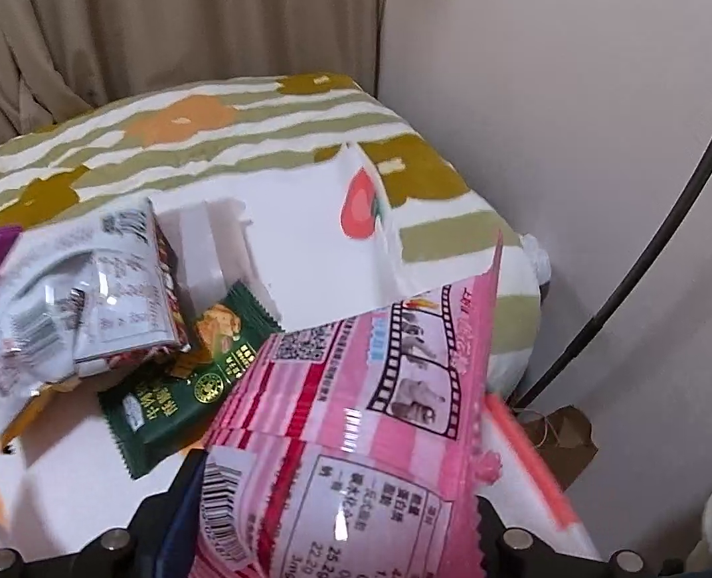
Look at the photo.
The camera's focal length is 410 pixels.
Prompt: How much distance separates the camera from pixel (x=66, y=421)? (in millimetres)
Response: I'd say 160 mm.

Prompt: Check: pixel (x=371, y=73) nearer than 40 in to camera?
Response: No

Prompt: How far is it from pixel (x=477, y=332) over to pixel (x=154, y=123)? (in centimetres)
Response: They're about 100.7 cm apart.

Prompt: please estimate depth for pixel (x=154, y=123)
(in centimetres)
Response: I'd estimate 85.8 cm.

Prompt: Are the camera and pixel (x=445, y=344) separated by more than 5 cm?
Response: Yes

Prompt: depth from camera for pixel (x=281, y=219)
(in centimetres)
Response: 28.5 cm.

